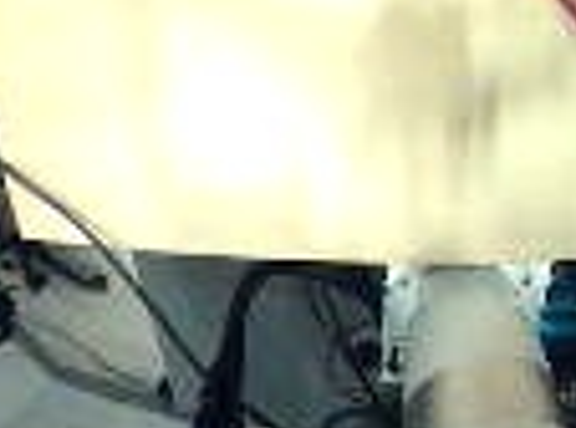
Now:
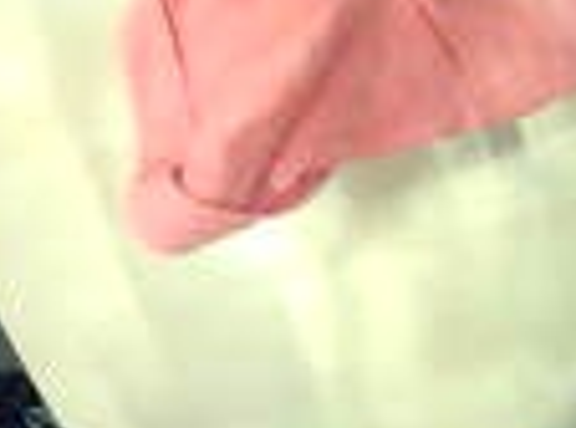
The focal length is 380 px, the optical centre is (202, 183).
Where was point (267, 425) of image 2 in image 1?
[197, 97]
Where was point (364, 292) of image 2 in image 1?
out of view
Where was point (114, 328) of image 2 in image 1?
out of view
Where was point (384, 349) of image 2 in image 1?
out of view
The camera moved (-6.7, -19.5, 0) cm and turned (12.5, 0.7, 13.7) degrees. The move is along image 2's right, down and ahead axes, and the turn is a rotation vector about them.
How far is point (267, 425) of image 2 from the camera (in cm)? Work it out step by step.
Match in image 1: (197, 97)
Lens distortion: too large to triangulate
Estimated depth ~ 27.3 cm
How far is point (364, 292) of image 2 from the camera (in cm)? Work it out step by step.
Match in image 1: out of view, so can't triangulate
Estimated depth ~ 22.5 cm
